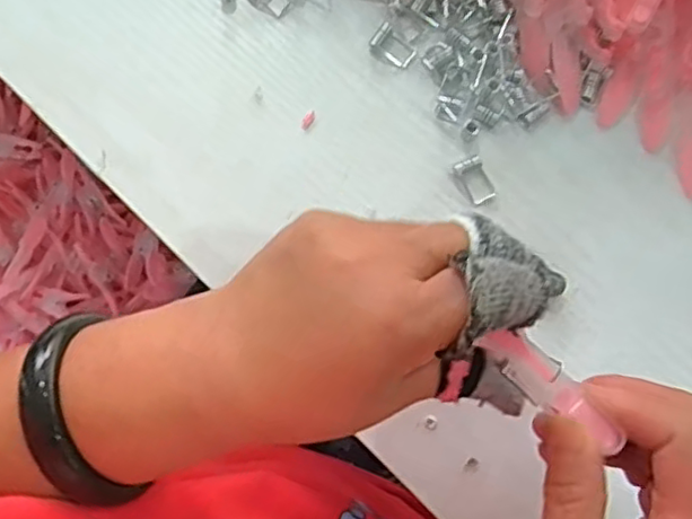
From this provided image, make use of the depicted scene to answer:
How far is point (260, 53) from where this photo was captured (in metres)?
0.365

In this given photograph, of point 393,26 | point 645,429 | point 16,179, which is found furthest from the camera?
point 16,179

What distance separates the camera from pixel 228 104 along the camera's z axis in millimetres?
359

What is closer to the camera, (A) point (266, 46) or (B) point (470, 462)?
(B) point (470, 462)

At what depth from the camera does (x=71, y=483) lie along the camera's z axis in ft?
0.824

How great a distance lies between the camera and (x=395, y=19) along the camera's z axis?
0.365 metres

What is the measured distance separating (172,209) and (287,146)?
6.4 centimetres

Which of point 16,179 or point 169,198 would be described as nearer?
point 169,198

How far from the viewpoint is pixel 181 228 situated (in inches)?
13.49

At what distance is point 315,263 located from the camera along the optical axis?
22.8 centimetres

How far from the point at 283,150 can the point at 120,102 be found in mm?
87

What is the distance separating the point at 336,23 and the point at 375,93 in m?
0.043

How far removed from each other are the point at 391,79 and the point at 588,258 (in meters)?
0.131

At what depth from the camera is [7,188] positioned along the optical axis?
27.50 inches

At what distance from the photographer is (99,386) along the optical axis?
240 mm

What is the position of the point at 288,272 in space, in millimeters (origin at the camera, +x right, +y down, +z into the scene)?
(-19, 4, 236)

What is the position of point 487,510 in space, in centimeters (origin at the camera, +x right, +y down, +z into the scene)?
(6.3, 11.3, 32.1)

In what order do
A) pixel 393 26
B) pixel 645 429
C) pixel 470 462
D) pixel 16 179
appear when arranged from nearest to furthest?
1. pixel 645 429
2. pixel 470 462
3. pixel 393 26
4. pixel 16 179

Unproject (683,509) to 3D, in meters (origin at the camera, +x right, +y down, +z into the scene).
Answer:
(0.102, 0.076, 0.216)

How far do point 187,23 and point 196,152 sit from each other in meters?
0.071

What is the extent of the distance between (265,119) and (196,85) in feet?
0.131

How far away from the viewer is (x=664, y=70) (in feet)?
1.147

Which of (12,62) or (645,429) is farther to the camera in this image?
(12,62)
